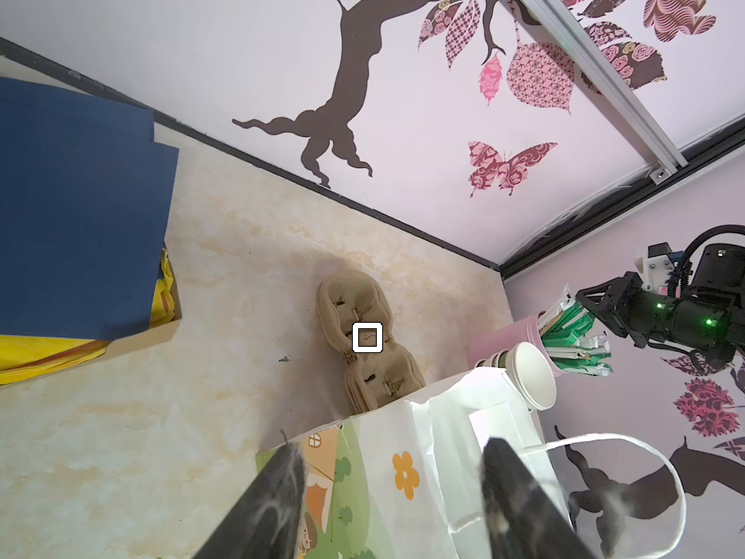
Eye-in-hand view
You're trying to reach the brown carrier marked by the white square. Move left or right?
left
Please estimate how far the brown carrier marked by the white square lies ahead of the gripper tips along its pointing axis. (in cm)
32.8cm
